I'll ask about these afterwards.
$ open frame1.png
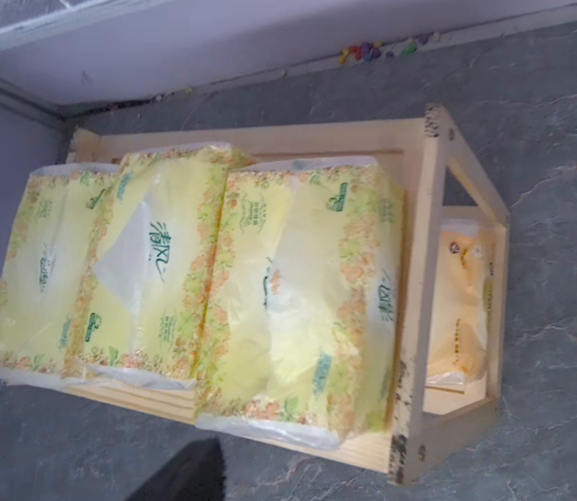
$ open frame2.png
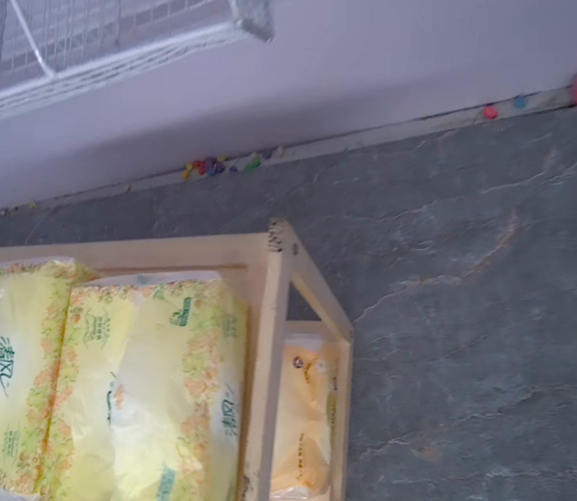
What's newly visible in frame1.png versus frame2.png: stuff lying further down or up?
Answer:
down
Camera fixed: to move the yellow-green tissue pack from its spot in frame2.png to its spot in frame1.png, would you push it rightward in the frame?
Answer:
yes
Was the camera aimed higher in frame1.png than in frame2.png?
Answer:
no
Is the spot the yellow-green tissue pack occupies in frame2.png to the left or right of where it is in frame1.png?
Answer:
left
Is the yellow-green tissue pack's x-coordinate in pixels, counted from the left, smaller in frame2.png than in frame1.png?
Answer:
yes
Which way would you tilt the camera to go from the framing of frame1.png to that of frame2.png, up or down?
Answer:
up
